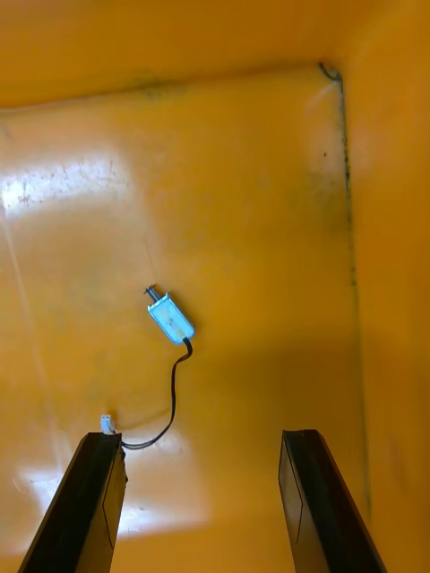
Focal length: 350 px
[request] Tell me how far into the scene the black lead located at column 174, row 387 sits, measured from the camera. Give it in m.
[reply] It's roughly 0.168 m from the lens.
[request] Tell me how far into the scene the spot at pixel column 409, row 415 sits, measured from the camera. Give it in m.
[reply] It's roughly 0.138 m from the lens.
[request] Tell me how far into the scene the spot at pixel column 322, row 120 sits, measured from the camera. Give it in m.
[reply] It's roughly 0.150 m from the lens.
